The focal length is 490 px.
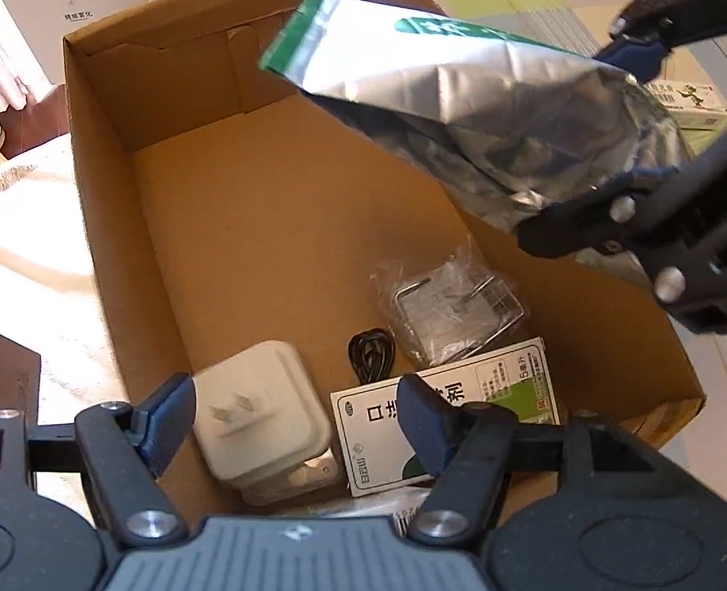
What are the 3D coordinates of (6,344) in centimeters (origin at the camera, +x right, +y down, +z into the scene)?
(-41.3, 6.5, 46.9)

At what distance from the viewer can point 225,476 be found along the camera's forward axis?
22.2 centimetres

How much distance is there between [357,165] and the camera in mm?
349

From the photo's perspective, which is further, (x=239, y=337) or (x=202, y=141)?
(x=202, y=141)

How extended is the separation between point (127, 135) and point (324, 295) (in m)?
0.189

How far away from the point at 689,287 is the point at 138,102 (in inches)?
13.23

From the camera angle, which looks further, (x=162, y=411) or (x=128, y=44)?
(x=128, y=44)

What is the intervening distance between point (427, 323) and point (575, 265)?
9.9 cm

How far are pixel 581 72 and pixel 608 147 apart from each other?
23 millimetres

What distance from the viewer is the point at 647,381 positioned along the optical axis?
20.6cm

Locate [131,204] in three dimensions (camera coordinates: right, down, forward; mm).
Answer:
(-151, -59, 295)

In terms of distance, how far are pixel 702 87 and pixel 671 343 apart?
364mm

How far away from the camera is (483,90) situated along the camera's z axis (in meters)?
0.111

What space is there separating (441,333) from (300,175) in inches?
5.90

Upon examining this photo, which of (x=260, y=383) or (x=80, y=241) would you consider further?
(x=80, y=241)

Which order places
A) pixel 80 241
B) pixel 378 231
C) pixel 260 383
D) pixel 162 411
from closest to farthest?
pixel 162 411
pixel 260 383
pixel 378 231
pixel 80 241

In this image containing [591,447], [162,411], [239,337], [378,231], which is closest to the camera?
[591,447]

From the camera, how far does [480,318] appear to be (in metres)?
0.295

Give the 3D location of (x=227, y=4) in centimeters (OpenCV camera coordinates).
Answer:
(-8.0, -18.0, 26.0)

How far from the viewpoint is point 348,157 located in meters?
0.351

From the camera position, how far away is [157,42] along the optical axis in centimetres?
26.2

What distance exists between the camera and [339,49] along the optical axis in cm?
11.4

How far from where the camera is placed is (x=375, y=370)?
297 mm
